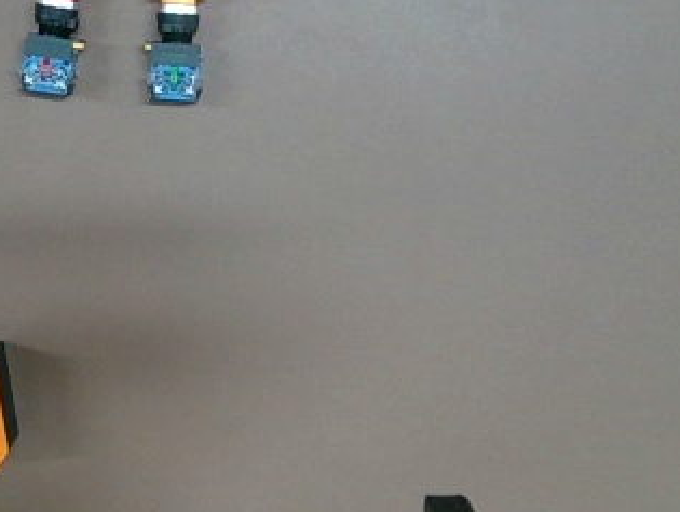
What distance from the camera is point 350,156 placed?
605 millimetres

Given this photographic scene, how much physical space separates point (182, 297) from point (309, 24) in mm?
217

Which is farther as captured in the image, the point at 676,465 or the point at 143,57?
the point at 676,465

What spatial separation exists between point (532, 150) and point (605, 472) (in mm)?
256

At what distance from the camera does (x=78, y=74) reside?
57.0cm

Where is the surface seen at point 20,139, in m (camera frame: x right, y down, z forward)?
(-0.229, -0.084, 0.574)

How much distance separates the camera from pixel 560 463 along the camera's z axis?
0.671 metres

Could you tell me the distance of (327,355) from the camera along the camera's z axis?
24.92 inches

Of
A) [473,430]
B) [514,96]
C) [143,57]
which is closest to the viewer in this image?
[143,57]

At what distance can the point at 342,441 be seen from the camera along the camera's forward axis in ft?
2.126

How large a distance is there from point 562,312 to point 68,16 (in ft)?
1.360

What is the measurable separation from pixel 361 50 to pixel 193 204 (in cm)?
16.2

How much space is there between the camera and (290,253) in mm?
614

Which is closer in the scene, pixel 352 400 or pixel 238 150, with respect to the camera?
pixel 238 150

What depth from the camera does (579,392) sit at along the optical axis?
661mm

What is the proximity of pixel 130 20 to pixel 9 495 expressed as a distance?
0.372 m

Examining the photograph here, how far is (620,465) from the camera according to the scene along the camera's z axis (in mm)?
677

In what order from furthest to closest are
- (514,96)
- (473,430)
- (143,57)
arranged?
1. (473,430)
2. (514,96)
3. (143,57)

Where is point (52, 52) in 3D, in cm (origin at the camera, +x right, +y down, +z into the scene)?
(-19.3, -13.7, 53.8)

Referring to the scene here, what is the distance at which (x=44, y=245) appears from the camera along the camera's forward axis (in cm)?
59.2

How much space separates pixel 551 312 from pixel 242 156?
0.256 m

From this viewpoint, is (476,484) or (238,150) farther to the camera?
(476,484)

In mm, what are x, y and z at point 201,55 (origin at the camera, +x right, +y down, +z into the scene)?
(-98, -142, 578)
